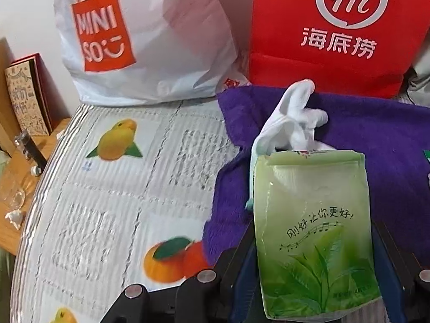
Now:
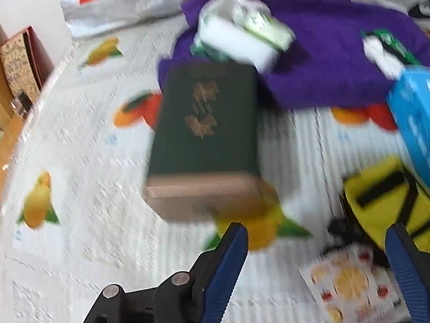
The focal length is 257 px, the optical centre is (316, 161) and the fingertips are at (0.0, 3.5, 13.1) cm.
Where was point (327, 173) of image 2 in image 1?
out of view
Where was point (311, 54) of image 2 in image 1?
[376, 188]
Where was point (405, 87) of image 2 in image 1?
out of view
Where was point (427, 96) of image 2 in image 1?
out of view
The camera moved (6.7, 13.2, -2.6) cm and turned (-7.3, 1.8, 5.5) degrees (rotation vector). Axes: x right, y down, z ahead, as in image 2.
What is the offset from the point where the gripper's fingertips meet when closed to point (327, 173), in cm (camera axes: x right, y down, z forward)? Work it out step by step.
Match in image 1: out of view, so can't triangulate
Depth ≈ 23.6 cm
Right of the camera = (x - centre x) · depth / focal length = (327 - 316) · 23.6 / 257 = 1.0 cm
Down from the camera = (y - centre y) · depth / focal length = (173 - 161) · 23.6 / 257 = 1.1 cm
From the fingertips = (right, down, depth) - fingertips = (1.0, 1.1, 23.6) - (0.0, 3.5, 13.1) = (1.0, -2.4, 10.5) cm
Would the fingertips close on that exact spot? no
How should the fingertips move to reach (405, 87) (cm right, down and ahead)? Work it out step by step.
Match in image 1: out of view, so can't triangulate
Depth ≈ 25.0 cm
Right of the camera ≈ 9.3 cm
Down from the camera ≈ -7.7 cm
From the fingertips = (right, down, depth) - fingertips = (9.3, -7.7, 25.0) - (0.0, 3.5, 13.1) = (9.3, -11.2, 11.9) cm
Would the fingertips close on that exact spot? no
